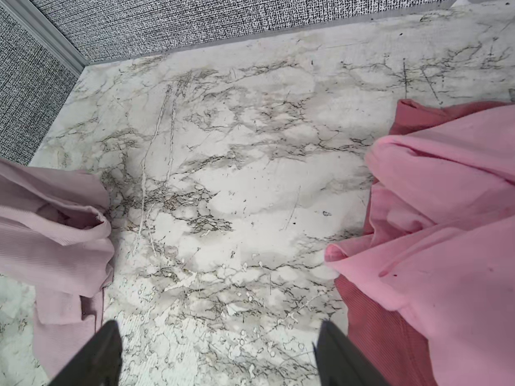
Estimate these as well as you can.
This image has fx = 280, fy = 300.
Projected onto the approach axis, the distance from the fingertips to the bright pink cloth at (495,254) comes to 5.8 centimetres.
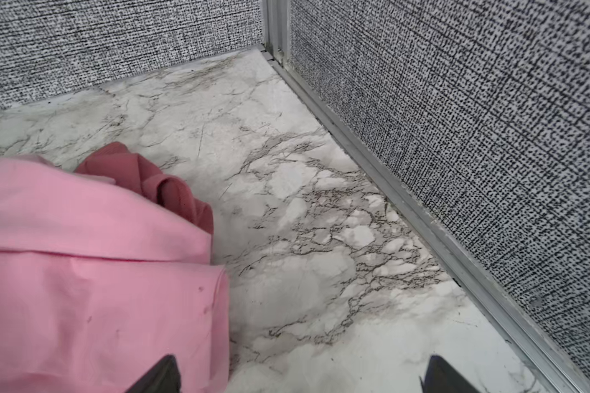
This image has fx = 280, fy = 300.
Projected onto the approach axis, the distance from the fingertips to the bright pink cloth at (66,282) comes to 7.3 centimetres.
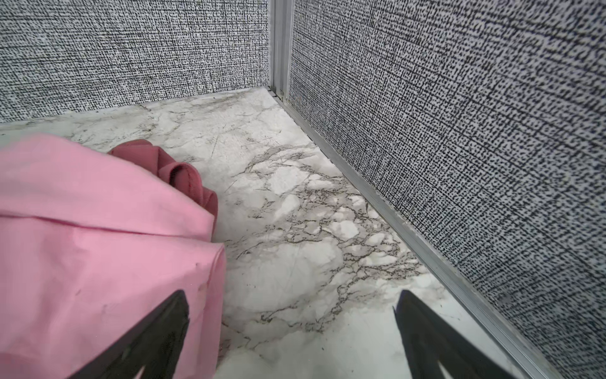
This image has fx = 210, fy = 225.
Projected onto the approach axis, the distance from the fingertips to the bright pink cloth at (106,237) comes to 4.4 centimetres.
